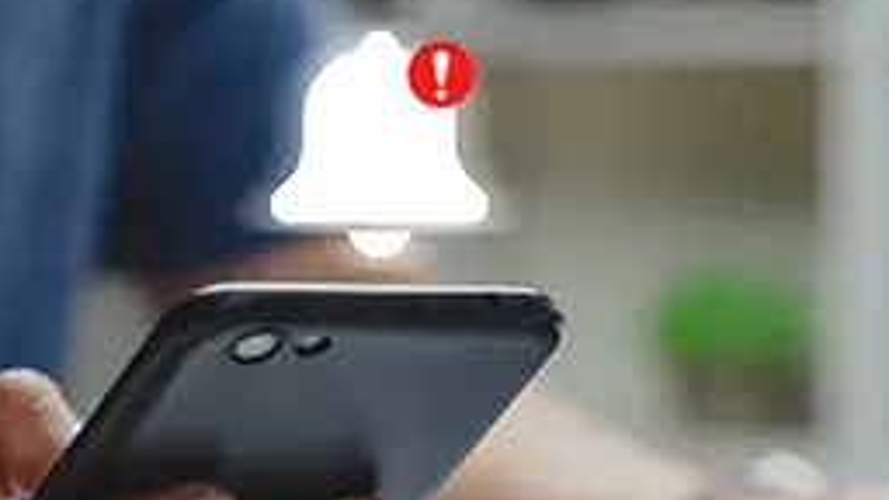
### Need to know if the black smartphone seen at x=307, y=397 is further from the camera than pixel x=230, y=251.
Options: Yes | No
No

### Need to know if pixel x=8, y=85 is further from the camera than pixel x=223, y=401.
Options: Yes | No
Yes

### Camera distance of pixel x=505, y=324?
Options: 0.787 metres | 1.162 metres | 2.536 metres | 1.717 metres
0.787 metres

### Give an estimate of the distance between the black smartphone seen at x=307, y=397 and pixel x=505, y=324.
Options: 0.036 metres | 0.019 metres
0.036 metres

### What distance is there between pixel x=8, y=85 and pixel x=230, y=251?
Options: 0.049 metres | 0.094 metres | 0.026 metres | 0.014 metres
0.094 metres

